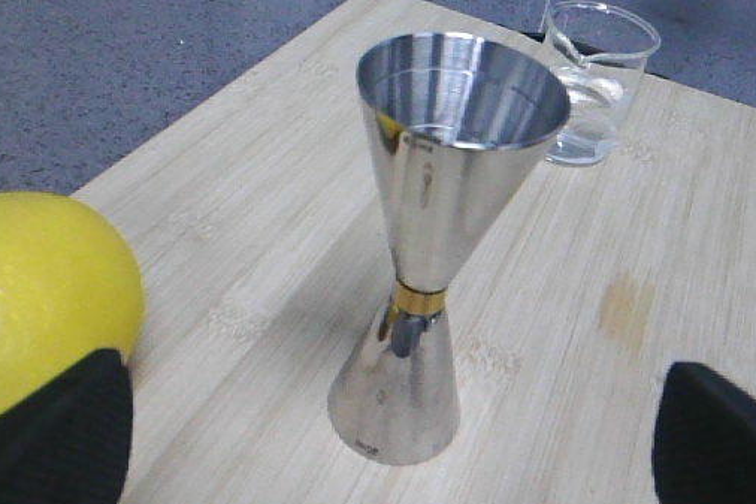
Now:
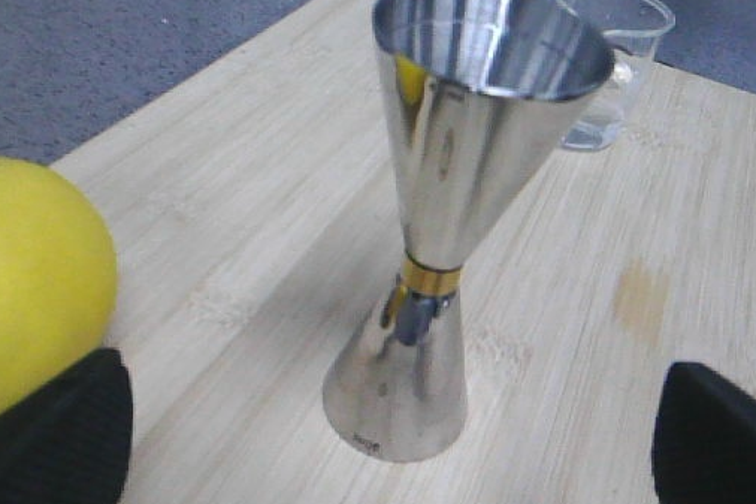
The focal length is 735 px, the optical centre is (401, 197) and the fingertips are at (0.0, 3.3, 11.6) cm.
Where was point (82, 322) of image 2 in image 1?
[113, 340]
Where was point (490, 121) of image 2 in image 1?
[461, 167]
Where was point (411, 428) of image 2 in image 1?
[406, 434]
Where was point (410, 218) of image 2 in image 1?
[397, 247]
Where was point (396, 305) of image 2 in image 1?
[390, 322]
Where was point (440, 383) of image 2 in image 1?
[430, 393]
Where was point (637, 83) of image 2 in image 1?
[627, 98]
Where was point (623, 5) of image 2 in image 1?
[613, 25]
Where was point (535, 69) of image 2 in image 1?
[505, 111]
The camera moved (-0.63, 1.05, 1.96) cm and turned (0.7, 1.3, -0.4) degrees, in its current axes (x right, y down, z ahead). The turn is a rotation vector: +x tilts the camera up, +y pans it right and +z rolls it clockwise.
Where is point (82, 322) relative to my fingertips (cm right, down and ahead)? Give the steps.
Same point in image 1: (113, 340)
Lens distortion: small
Corrected for the turn = (113, 340) rotated by (-0.7, -1.3, 0.4) degrees = (92, 349)
Disparity in y = 349 - 322 = 27 px
Pixels from centre = 349 - 197 = 152 px
Depth = (focal length * move down - pixels from centre * move ahead) / disparity = (735 * 1.05 - 152 * 1.96) / 27 = (771.75 - 297.92) / 27 = 473.83 / 27 = 17.5 cm
Right of the camera = (x - centre x) * depth / focal length = (82 - 401) * 17.5 / 735 = -7.6 cm
Down from the camera = (y - centre y) * depth / focal length = (322 - 197) * 17.5 / 735 = 3.0 cm
From the fingertips = (right, down, depth) - fingertips = (-7.6, 3.0, 17.5) - (0.0, 3.3, 11.6) = (-7.6, -0.3, 5.9) cm
If I closed now, would that point be between the fingertips? no
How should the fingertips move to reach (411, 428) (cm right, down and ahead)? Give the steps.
Same point in image 1: (406, 434)
Lens distortion: small
Corrected for the turn = (406, 434) rotated by (-0.7, -1.3, 0.4) degrees = (388, 444)
Disparity in x = 388 - 411 = -23 px
Pixels from centre = 388 - 401 = -13 px
Depth = (focal length * move right - pixels from centre * move ahead) / disparity = (735 * (-0.63) - (-13) * 1.96) / (-23) = (-463.05 - (-25.48)) / (-23) = -437.57 / (-23) = 19.0 cm
Right of the camera = (x - centre x) * depth / focal length = (411 - 401) * 19.0 / 735 = 0.3 cm
Down from the camera = (y - centre y) * depth / focal length = (428 - 197) * 19.0 / 735 = 6.0 cm
From the fingertips = (right, down, depth) - fingertips = (0.3, 6.0, 19.0) - (0.0, 3.3, 11.6) = (0.3, 2.7, 7.4) cm
If I closed now, would that point be between the fingertips? no
